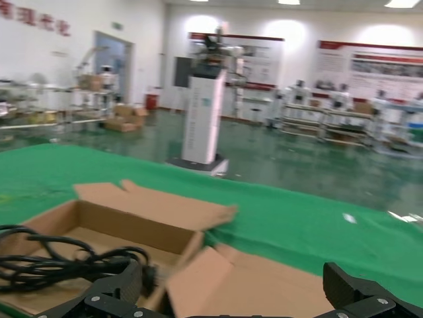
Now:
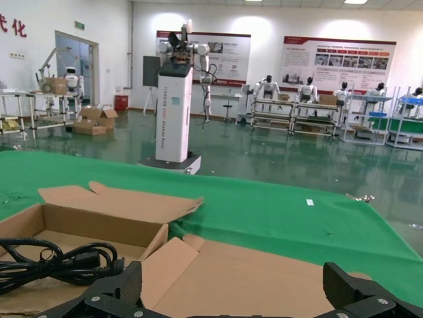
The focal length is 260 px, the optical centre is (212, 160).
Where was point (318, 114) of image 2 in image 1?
[352, 123]
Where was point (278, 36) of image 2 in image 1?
[312, 41]
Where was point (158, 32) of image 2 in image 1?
[191, 33]
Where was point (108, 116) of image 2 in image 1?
[139, 114]
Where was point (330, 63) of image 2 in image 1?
[367, 70]
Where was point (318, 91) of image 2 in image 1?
[353, 99]
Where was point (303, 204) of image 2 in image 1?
[342, 220]
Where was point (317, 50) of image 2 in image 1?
[354, 56]
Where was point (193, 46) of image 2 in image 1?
[225, 48]
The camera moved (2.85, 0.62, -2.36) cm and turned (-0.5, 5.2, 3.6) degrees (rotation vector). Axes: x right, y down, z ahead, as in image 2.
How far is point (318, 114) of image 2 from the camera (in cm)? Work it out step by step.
Same point in image 1: (352, 123)
Lens distortion: small
Corrected for the turn = (352, 123) rotated by (0.5, -5.2, -3.6) degrees = (321, 115)
Disparity in x = 321 - 318 = 3 px, too small to triangulate
Depth ≈ 587.1 cm
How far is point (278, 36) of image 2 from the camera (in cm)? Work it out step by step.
Same point in image 1: (312, 41)
Lens distortion: small
Corrected for the turn = (312, 41) rotated by (0.5, -5.2, -3.6) degrees = (279, 37)
Disparity in x = 279 - 278 = 1 px, too small to triangulate
Depth ≈ 612.1 cm
